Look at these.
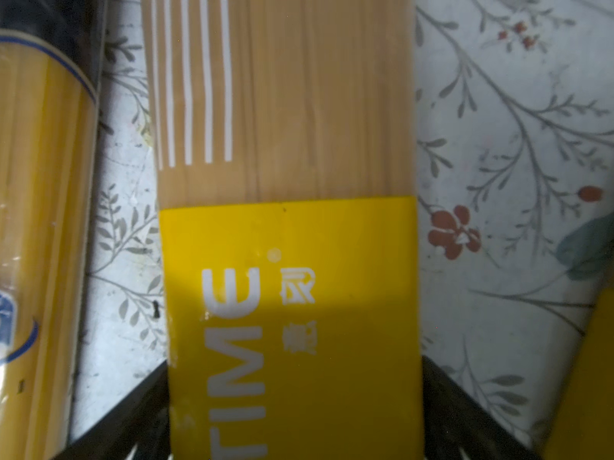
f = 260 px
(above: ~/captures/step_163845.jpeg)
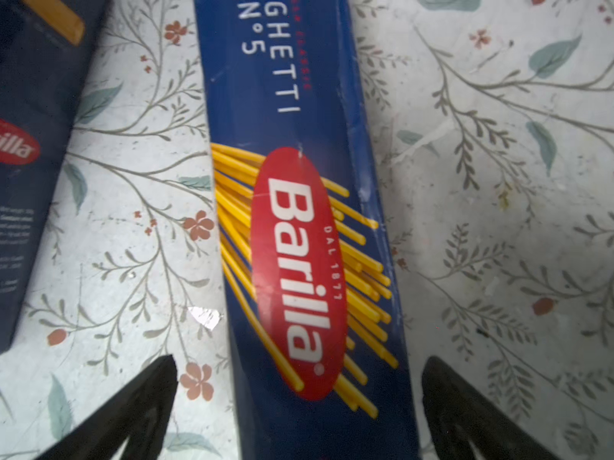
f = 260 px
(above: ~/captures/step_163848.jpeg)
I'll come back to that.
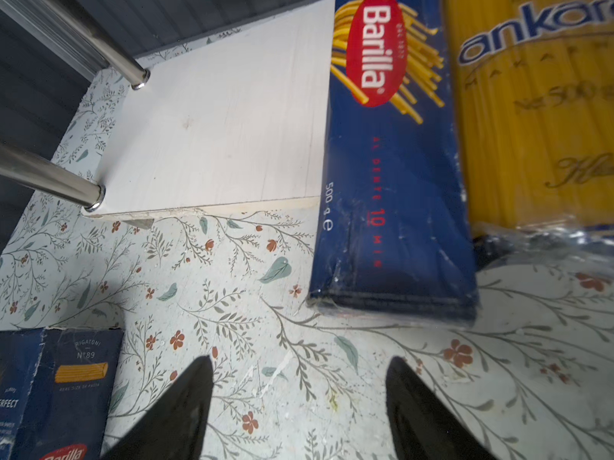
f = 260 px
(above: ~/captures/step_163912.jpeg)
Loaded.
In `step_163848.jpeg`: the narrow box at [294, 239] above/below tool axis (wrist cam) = Up: 4 centimetres
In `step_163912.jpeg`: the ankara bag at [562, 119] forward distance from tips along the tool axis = 6 centimetres
